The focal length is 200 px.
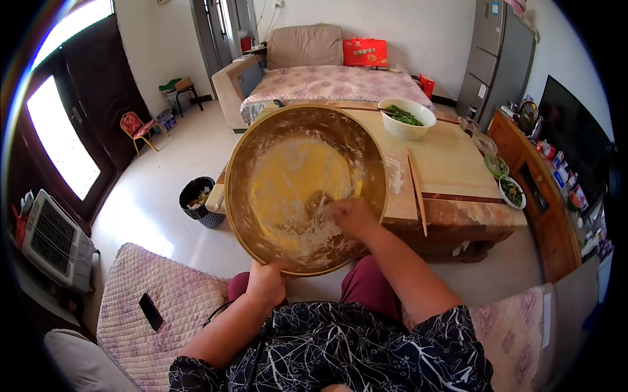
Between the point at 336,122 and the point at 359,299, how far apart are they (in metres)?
0.466

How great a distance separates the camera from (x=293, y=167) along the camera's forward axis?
406 mm

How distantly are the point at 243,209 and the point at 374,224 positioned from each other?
23.8 centimetres

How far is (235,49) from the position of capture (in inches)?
128.54

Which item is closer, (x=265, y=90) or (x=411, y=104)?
(x=411, y=104)

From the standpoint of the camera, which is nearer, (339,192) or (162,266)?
(339,192)

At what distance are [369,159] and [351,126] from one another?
8.4 centimetres

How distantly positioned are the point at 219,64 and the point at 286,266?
132.15 inches

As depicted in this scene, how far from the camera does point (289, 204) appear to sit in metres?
0.411

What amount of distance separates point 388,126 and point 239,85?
51.77 inches

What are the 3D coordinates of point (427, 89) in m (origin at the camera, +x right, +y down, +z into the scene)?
(1.338, -1.221, 1.850)

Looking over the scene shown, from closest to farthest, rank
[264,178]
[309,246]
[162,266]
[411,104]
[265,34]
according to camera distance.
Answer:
[264,178]
[309,246]
[162,266]
[411,104]
[265,34]

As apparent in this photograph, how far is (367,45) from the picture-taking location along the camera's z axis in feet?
5.476

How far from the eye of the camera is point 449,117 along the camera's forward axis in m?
1.044

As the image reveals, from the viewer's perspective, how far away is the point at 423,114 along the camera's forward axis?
0.870m

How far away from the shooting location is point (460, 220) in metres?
0.599

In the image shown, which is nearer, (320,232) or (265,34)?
(320,232)

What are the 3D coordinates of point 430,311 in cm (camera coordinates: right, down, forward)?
(19.7, 19.8, 25.1)

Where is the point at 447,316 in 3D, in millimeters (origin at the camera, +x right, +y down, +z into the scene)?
(209, 191, 216)

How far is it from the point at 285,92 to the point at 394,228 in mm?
1384

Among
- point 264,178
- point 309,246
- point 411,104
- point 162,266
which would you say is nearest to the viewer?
point 264,178

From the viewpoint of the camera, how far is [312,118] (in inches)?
14.49

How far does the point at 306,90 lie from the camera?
1.504 meters
